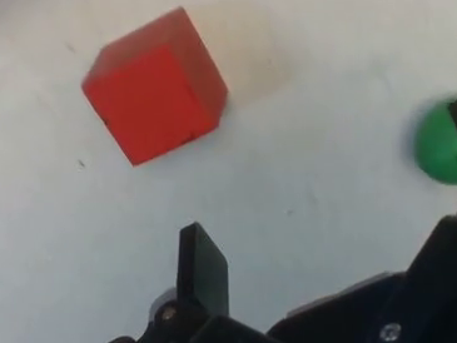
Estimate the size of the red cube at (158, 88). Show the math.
Actual span ≈ 6.6 cm
Opposite edges: (101, 118), (212, 60)
Span in the image = √((212 - 101)² + (118 - 60)²) = 125 px
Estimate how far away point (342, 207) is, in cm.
44.6
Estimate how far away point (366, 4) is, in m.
0.373
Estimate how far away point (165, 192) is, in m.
0.450
